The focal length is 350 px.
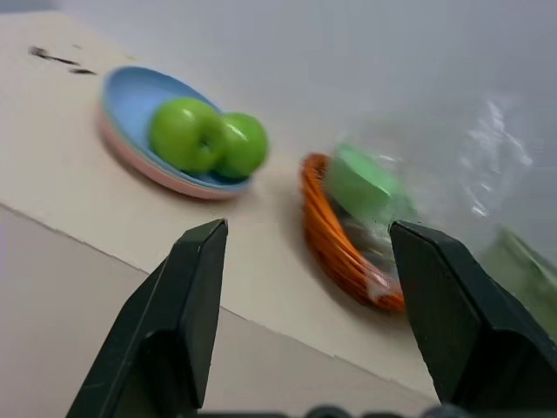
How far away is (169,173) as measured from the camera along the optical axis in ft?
1.01

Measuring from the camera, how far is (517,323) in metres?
0.06

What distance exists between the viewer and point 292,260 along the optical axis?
389mm

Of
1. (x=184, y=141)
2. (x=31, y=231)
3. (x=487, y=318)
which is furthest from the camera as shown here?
(x=184, y=141)

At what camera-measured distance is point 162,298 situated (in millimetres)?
65

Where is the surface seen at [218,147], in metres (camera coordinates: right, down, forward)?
(-0.060, -0.064, 0.349)

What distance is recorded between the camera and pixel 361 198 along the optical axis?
368mm

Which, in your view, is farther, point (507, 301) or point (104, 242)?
point (104, 242)

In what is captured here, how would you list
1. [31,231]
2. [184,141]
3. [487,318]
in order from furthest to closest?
[184,141] → [31,231] → [487,318]

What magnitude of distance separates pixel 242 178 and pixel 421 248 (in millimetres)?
315

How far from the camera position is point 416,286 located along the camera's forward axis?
0.287 feet

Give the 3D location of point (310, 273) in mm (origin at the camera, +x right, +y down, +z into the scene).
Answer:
(37, 72, 390)

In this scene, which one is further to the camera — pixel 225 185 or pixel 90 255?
pixel 225 185

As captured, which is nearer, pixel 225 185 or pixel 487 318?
pixel 487 318

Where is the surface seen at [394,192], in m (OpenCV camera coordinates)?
(0.125, -0.019, 0.366)

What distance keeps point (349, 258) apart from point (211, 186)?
15.5cm

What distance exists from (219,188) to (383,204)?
0.561ft

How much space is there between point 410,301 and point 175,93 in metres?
0.38

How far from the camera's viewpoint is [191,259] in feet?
0.24

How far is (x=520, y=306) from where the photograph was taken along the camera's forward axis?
0.214 ft

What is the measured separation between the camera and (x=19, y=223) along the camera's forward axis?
0.23 metres

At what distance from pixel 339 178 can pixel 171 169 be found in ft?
0.60
